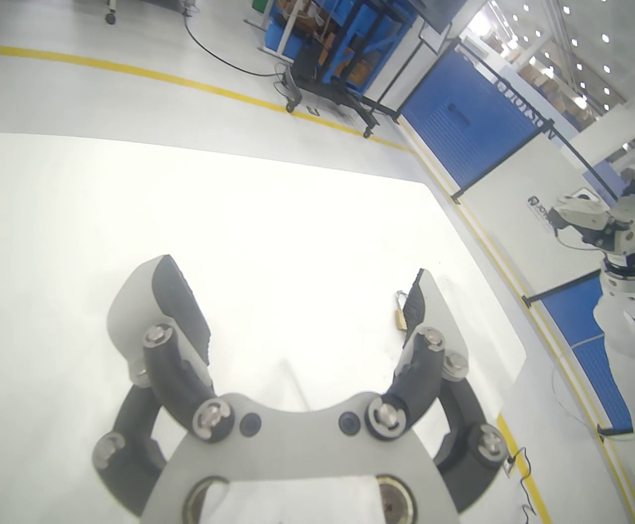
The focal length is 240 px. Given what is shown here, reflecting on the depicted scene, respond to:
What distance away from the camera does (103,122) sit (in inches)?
42.04

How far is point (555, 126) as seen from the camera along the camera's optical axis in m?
2.137

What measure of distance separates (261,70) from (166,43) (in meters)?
0.822

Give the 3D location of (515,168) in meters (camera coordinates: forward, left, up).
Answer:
(2.392, -2.195, 0.988)

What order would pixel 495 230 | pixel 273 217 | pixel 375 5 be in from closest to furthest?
pixel 273 217 → pixel 375 5 → pixel 495 230

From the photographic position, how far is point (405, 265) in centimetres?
49.7

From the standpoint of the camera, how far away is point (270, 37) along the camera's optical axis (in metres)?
2.374

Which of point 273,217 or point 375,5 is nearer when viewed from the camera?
point 273,217

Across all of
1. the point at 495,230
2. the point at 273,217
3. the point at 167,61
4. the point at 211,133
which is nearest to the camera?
the point at 273,217

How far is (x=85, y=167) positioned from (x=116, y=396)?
0.255 m

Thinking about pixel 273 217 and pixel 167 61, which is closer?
pixel 273 217

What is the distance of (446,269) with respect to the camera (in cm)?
58.7

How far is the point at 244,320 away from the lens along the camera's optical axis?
277 mm

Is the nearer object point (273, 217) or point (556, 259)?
point (273, 217)

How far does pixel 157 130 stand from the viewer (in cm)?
120.1

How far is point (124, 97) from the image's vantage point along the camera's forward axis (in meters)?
1.199

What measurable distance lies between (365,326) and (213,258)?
0.241 meters

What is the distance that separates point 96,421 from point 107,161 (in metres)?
0.283

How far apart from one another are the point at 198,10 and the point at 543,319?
479.5 cm

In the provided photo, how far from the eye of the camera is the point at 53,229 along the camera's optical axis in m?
0.219

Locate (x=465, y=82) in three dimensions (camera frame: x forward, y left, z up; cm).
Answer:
(262.2, -183.8, 210.0)

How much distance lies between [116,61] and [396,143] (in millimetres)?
2809

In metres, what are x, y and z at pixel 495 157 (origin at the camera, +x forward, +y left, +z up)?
(2.519, -2.078, 1.159)
